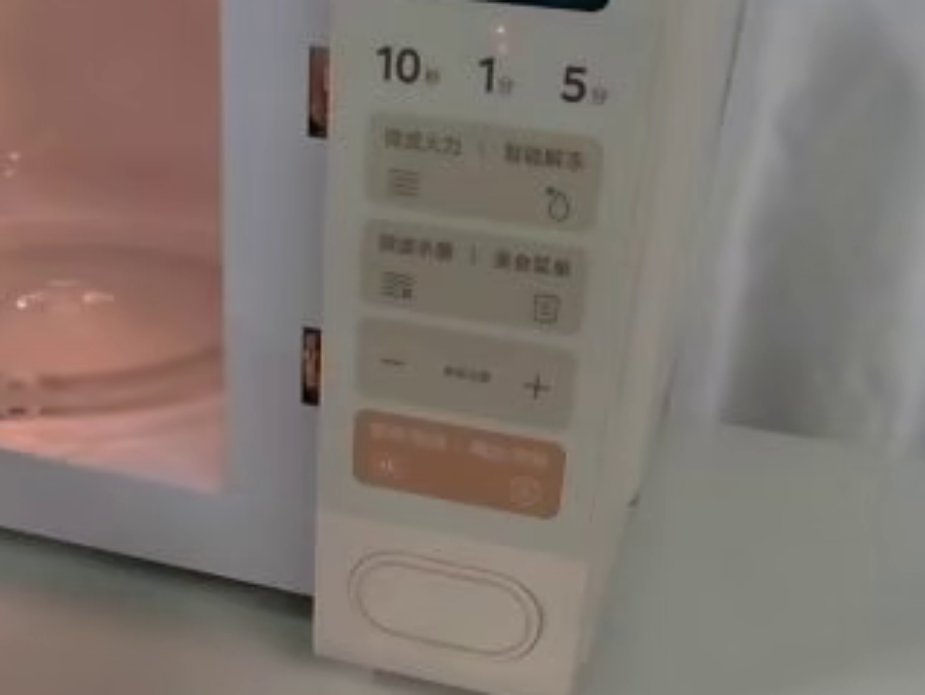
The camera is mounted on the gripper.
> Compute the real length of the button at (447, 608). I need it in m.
0.057 m
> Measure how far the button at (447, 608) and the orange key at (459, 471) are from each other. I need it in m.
0.046 m
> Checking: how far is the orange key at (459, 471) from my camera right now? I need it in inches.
12.4 in
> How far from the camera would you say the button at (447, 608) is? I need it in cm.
33.6 cm
